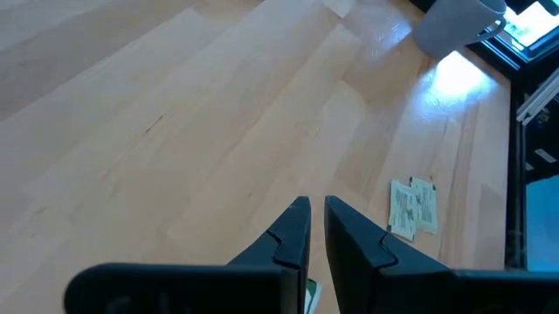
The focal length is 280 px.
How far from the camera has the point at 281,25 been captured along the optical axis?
14.19 inches

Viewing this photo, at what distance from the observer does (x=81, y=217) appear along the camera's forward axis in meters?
0.19

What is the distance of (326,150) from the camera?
0.985 ft

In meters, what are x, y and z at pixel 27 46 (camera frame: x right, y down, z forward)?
(-0.208, -0.093, 0.229)

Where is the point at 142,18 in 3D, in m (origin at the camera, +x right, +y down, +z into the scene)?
(-0.141, -0.143, 0.284)

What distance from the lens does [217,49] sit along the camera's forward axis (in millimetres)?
304

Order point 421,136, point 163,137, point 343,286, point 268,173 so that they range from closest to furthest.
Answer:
point 343,286 → point 163,137 → point 268,173 → point 421,136

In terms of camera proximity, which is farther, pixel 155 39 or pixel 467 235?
pixel 467 235

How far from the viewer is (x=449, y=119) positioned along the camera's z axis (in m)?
0.41

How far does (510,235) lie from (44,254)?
472 mm

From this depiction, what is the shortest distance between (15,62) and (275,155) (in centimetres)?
22.2

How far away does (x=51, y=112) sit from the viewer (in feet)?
0.70

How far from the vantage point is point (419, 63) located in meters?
0.45

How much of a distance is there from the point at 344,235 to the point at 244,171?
7.31 inches

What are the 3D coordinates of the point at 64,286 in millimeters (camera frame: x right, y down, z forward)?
(-136, 79, 175)

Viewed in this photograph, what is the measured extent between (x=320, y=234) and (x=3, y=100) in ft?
0.88

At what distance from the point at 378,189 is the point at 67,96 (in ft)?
0.98

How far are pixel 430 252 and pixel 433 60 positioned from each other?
0.33m

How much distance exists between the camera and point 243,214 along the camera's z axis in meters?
0.24

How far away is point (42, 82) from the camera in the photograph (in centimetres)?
22.1

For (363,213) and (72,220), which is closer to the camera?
(72,220)

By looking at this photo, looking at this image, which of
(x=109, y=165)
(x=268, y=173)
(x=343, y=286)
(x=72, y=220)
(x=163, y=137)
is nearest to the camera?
(x=343, y=286)
